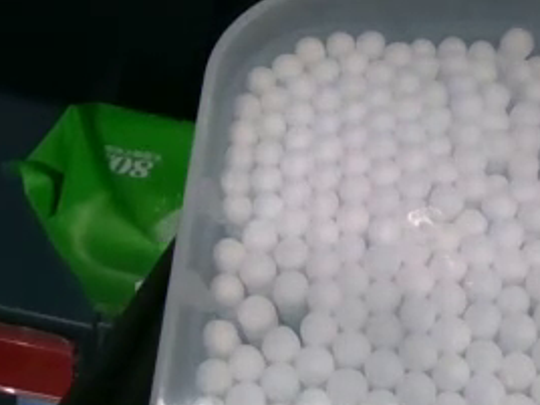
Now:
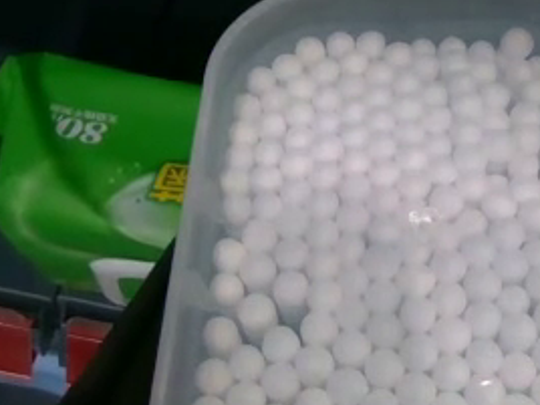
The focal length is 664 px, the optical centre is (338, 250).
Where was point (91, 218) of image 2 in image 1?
[140, 241]
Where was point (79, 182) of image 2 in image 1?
[129, 210]
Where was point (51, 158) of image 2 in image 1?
[105, 190]
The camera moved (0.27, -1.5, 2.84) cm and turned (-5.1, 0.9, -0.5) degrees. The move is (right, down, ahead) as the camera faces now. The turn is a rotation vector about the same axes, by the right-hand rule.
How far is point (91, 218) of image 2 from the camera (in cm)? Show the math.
In image 1: (140, 241)
Lens distortion: small
Corrected for the turn = (140, 241) rotated by (5.1, -0.9, 0.5) degrees = (128, 180)
Disparity in y = 180 - 218 = -38 px
Pixels from centre = 180 - 250 = -70 px
Depth = (focal length * move down - pixels from centre * move ahead) / disparity = (664 * (-1.5) - (-70) * 2.84) / (-38) = (-996 - (-198.8)) / (-38) = -797.2 / (-38) = 21.0 cm
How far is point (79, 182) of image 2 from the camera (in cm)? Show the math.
In image 1: (129, 210)
Lens distortion: small
Corrected for the turn = (129, 210) rotated by (5.1, -0.9, 0.5) degrees = (116, 148)
Disparity in x = 116 - 79 = 37 px
Pixels from centre = 116 - 338 = -222 px
Depth = (focal length * move right - pixels from centre * move ahead) / disparity = (664 * 0.27 - (-222) * 2.84) / 37 = (179.28 - (-630.48)) / 37 = 809.76 / 37 = 21.9 cm
